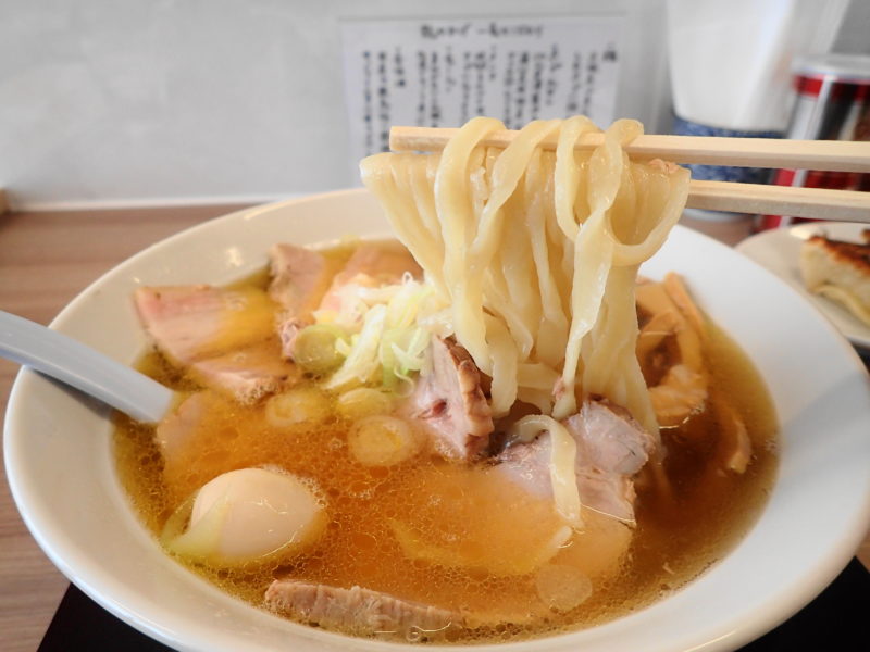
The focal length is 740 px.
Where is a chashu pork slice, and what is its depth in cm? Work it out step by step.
Position in the image: (357, 610)
Opposite edges: (265, 594), (459, 623)
Span in the image = √((459 − 265)² + (623 − 594)²) = 196 px
Physical span ≈ 4.9 cm
Depth = focal length × physical span / span in the image = 740 × 4.9 / 196 = 18.5 cm
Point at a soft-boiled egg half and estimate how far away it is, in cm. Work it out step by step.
Position in the image: (248, 518)
Opposite edges: (163, 534), (322, 503)
Span in the image = √((322 − 163)² + (534 − 503)²) = 162 px
Physical span ≈ 4.5 cm
Depth = focal length × physical span / span in the image = 740 × 4.5 / 162 = 20.6 cm
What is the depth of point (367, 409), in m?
0.259
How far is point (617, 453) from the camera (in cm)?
21.7
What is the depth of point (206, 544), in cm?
19.9
